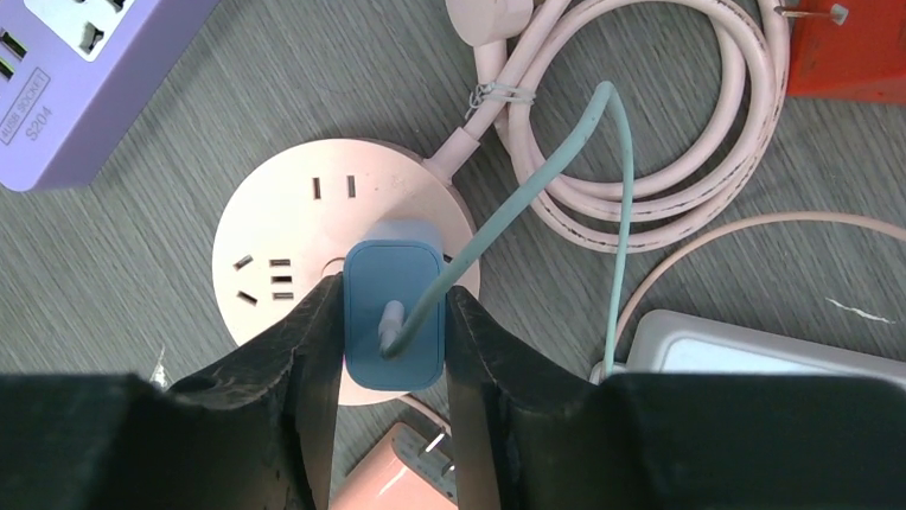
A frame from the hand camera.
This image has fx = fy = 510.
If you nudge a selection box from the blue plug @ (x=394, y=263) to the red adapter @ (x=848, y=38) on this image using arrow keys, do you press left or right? right
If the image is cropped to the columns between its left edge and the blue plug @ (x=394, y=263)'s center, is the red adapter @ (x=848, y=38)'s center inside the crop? no
